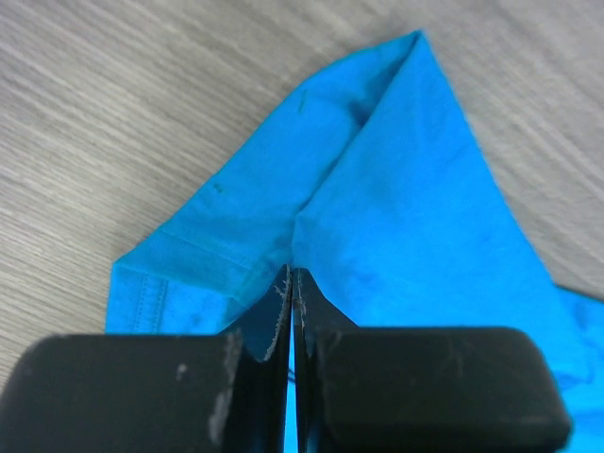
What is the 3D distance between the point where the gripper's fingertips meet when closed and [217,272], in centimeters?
3.5

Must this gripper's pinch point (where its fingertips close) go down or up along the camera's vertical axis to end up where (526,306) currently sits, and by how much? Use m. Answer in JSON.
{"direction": "down", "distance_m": 0.019}

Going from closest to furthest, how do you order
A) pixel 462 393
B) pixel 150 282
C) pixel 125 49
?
1. pixel 462 393
2. pixel 125 49
3. pixel 150 282

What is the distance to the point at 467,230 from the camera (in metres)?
0.160

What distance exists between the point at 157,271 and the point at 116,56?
0.084 m

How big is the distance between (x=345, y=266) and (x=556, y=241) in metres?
0.108

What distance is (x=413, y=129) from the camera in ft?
0.474

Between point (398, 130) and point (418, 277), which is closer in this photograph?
point (398, 130)

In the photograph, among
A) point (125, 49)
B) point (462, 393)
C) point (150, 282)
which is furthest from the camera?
point (150, 282)

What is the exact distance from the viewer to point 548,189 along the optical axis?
0.565 feet

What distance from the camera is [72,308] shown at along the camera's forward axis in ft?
0.568

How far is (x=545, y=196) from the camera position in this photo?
0.173m

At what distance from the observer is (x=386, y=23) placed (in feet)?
0.464

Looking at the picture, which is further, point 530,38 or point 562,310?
point 562,310

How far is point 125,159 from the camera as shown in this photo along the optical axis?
151mm

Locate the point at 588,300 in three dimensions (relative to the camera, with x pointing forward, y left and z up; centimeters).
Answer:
(19.1, -14.9, -3.8)

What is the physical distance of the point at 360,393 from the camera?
0.102 feet

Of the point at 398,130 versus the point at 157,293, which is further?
the point at 157,293

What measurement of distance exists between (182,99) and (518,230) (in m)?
0.150

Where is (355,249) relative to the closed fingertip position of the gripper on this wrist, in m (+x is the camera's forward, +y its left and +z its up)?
(0.019, -0.027, 0.009)

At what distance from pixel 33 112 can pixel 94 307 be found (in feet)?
0.290

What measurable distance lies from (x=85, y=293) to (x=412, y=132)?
0.162m

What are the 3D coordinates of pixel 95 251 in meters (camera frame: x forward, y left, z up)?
(0.164, 0.092, -0.010)

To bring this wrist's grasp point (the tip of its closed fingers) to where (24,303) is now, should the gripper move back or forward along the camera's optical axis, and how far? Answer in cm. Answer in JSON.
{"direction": "forward", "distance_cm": 2.1}

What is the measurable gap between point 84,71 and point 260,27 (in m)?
0.068

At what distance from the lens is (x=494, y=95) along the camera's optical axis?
15.5cm

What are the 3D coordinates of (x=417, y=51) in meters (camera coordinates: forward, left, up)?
(0.135, -0.042, 0.065)
